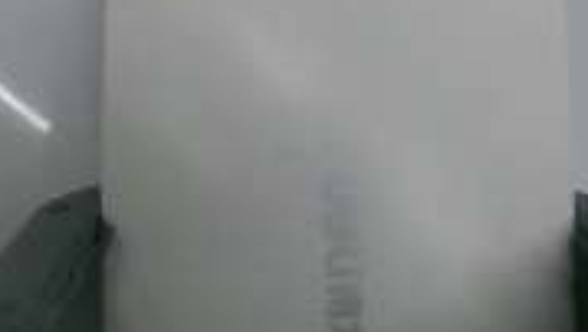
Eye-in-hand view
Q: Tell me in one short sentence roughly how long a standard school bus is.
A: A full-size school bus is roughly 11 to 12 metres long.
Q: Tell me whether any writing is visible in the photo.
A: Yes, there is some blurry grey writing running vertically.
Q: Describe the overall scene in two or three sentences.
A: A pale, flat-faced object fills most of the view, with blurry grey lettering running vertically near its lower middle. Dark gripper fingers are visible at its left and right edges. The background is a plain grey surface with a bright streak of light on the left.
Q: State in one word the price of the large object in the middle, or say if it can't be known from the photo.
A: Unknown
Q: Which has the larger depth value, point (182,162) or point (80,116)?
A: Point (80,116).
